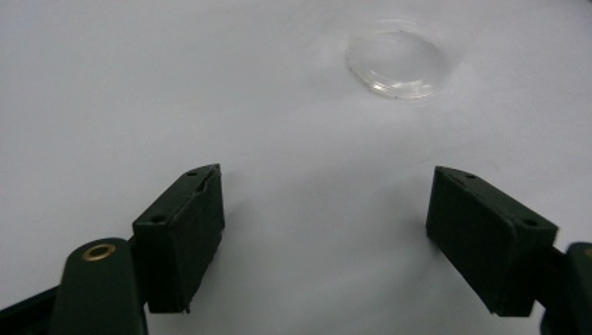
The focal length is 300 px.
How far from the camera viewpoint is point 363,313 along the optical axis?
3.63 inches

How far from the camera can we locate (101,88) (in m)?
0.14

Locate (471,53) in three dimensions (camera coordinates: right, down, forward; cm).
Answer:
(8.7, -5.7, 14.9)

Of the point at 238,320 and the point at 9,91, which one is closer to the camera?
the point at 238,320

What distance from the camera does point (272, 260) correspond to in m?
0.10

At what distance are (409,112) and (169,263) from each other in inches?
4.36

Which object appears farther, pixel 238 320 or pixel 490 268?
pixel 238 320

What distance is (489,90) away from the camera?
13.7cm

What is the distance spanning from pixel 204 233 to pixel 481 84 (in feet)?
0.45

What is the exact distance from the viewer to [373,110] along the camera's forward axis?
0.431ft

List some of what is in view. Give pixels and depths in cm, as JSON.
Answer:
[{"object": "cup", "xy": [398, 63], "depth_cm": 14.6}]

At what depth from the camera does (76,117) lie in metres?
0.13

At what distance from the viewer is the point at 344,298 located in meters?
0.09

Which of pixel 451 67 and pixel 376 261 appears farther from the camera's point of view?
pixel 451 67

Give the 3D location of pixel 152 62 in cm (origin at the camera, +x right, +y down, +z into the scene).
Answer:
(-7.0, -5.2, 14.7)

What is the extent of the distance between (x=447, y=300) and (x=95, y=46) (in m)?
0.19

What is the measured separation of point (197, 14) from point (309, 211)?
0.423ft

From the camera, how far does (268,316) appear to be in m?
0.09
